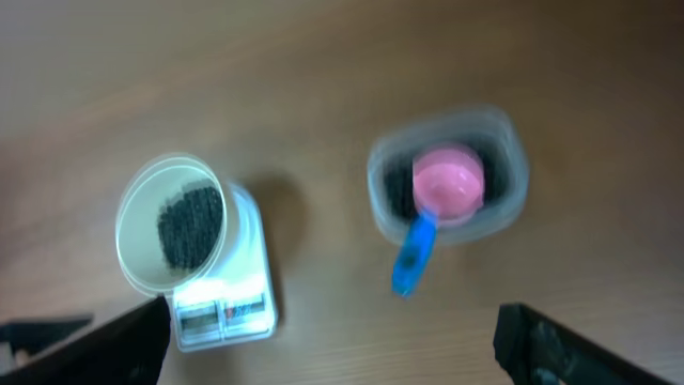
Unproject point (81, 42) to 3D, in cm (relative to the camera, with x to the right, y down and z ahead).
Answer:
(-40.8, -23.8, 54.6)

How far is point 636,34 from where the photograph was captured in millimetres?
411

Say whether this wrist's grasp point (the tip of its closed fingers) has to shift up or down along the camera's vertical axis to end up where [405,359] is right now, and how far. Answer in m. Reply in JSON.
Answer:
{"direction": "down", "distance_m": 0.165}

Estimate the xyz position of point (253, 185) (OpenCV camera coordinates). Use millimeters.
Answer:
(-128, -9, 525)

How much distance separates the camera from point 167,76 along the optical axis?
0.629 metres

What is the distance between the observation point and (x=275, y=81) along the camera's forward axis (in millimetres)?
554

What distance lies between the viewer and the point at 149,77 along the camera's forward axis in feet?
2.107

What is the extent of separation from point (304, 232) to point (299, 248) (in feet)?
0.075

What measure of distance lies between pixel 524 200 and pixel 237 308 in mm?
390

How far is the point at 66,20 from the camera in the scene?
50.4cm

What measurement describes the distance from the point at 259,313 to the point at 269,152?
9.15 inches

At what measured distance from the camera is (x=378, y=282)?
439mm

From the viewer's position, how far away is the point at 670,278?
353 millimetres

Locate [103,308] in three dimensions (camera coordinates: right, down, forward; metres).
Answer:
(-0.384, 0.191, 0.560)

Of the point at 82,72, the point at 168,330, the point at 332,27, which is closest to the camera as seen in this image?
the point at 168,330

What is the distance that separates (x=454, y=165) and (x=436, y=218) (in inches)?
2.73

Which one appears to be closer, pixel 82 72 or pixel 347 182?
pixel 347 182

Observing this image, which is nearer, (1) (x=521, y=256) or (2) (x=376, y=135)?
(1) (x=521, y=256)

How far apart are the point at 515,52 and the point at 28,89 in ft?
2.643

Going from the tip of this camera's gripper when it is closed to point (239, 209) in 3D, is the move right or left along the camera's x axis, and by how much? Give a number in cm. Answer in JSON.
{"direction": "left", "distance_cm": 13.3}

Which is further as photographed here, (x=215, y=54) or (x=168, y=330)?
(x=215, y=54)

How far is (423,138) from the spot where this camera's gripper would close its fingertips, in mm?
336

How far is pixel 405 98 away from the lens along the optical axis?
1.577 ft

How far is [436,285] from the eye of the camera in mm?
418

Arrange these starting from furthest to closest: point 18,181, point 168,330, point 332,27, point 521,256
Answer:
point 18,181, point 332,27, point 521,256, point 168,330

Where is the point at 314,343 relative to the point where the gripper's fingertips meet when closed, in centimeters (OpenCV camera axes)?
(-3.0, 16.2, 35.2)

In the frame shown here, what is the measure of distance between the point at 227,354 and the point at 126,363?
18.03 inches
